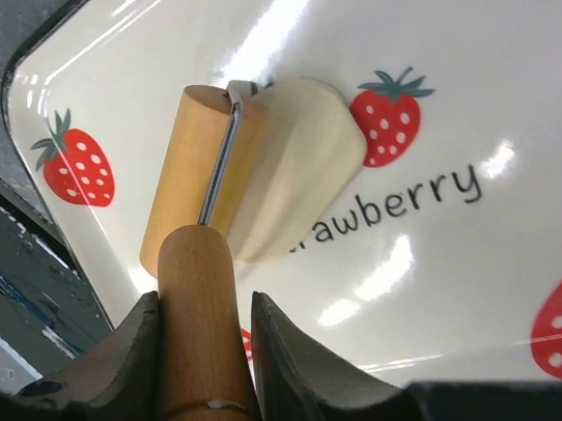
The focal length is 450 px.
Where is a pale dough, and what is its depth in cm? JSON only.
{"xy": [311, 155], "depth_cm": 21.2}
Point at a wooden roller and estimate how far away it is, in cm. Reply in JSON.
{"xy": [204, 106], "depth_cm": 18.5}
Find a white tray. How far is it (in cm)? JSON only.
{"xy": [437, 295], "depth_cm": 21.6}
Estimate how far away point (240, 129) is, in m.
0.190
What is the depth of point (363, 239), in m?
0.222
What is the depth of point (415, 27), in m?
0.181
